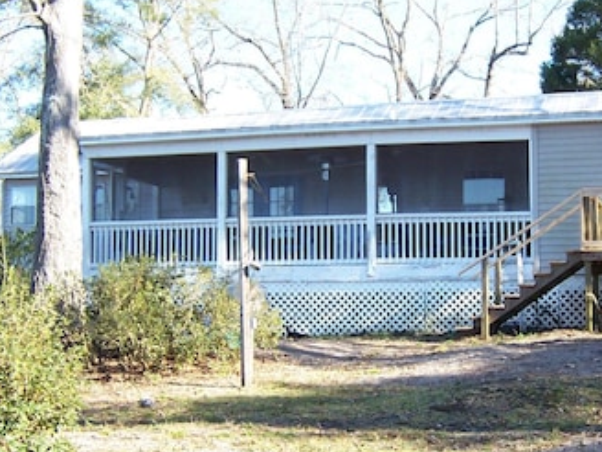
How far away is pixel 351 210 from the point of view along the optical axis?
1898 centimetres

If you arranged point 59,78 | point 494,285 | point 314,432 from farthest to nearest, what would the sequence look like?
point 494,285 > point 59,78 > point 314,432

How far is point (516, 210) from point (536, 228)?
2.14 meters

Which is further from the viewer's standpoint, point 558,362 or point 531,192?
point 531,192

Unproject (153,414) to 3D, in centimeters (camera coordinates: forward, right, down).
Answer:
(900, -136, 175)

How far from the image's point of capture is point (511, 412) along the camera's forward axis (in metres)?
8.27

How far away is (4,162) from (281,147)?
22.5ft

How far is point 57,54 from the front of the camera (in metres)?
12.8

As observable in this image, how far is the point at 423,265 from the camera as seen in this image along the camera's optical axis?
51.6 ft

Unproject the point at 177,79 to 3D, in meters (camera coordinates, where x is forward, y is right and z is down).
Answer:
(35.44, -4.42, -5.25)

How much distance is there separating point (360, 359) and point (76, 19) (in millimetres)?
5859

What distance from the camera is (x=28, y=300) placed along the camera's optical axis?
7010 mm

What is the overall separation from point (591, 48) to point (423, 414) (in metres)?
21.1

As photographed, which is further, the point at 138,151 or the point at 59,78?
the point at 138,151

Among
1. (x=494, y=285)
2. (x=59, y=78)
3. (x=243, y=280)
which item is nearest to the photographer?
(x=243, y=280)

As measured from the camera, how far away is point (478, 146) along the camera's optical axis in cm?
1821

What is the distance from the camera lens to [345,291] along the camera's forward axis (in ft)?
53.0

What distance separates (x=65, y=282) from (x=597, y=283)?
8241 millimetres

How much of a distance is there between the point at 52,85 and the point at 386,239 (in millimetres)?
6100

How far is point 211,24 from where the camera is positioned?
36115mm

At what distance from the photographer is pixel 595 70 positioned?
2787 cm

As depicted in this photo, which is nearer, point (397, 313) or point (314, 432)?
point (314, 432)

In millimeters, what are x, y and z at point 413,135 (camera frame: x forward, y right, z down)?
(15986, 1888, -1514)
